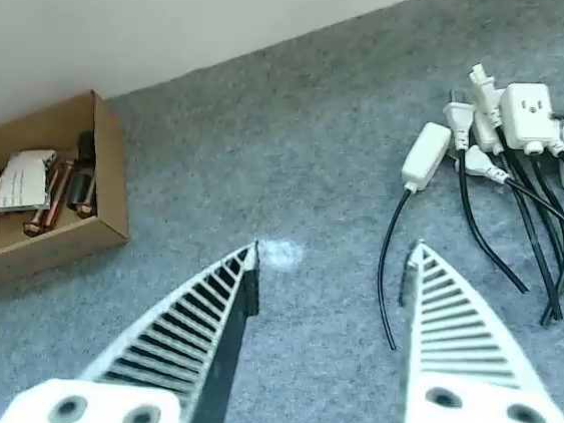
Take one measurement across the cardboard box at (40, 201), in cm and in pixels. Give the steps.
Physical size: about 16.7 cm
Edges: (13, 121), (61, 264)
Size in the image = sqrt((61 - 13)^2 + (264 - 121)^2) = 151 px
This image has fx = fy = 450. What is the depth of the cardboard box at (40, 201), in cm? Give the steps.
Distance = focal length * physical size / size in the image = 450 * 16.7 / 151 = 49.8 cm
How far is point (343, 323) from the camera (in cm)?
35.9
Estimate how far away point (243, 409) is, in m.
0.349
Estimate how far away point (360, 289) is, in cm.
36.9
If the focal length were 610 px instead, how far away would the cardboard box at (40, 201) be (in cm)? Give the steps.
Distance = focal length * physical size / size in the image = 610 * 16.7 / 151 = 67.5 cm
